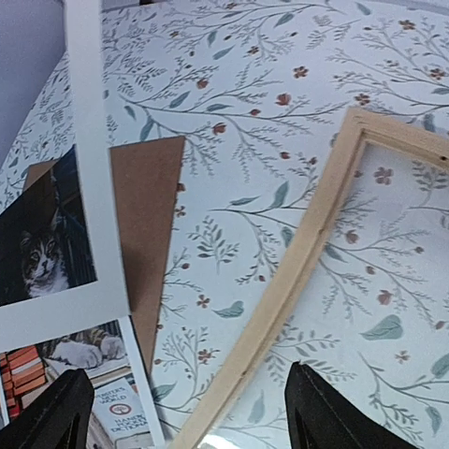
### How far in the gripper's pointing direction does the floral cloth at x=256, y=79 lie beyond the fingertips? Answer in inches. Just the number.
11.5

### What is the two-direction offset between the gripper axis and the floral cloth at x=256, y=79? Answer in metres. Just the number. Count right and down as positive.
0.081, -0.093

